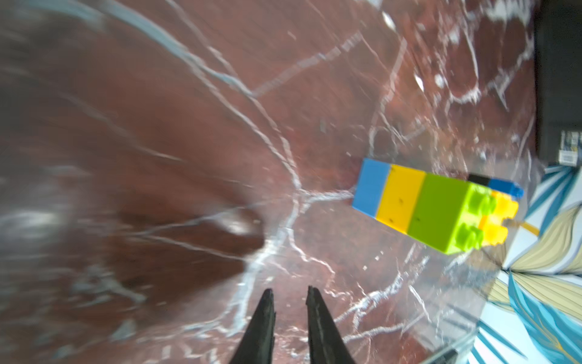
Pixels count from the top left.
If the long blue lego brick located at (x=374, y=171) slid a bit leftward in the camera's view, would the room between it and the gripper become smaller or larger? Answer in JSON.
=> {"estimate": "smaller"}
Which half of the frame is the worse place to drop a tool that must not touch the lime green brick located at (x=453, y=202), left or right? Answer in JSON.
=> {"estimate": "right"}
